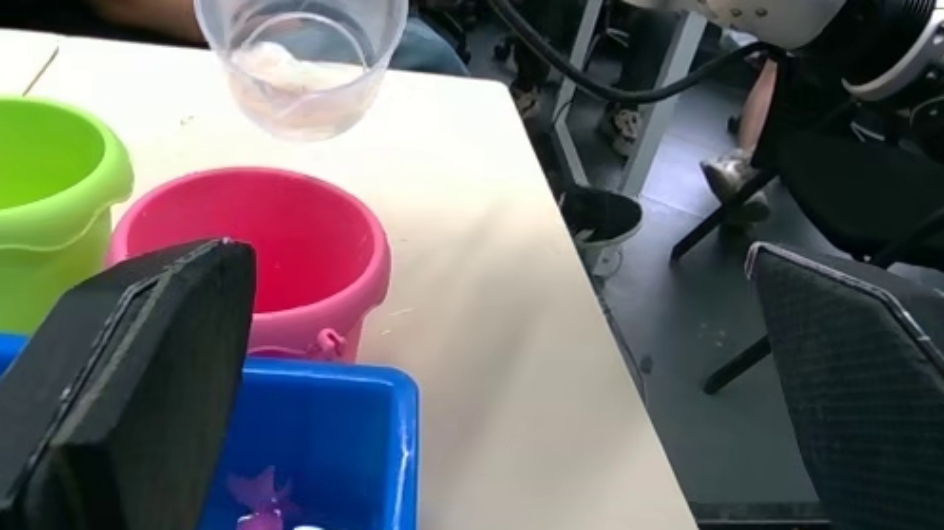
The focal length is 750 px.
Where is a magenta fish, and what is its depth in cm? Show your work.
Position in the image: (259, 529)
Edge pixels: (239, 520), (290, 514)
Size in pixels = √((290 - 239)² + (520 - 514)²) = 51 px
Real size ≈ 1.8 cm
Distance = focal length · real size / size in pixels = 750 · 1.8 / 51 = 26.5 cm
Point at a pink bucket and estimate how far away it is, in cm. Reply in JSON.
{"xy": [321, 247], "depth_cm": 35.3}
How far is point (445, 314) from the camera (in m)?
0.431
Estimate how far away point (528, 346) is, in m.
0.420
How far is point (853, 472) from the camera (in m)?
0.074
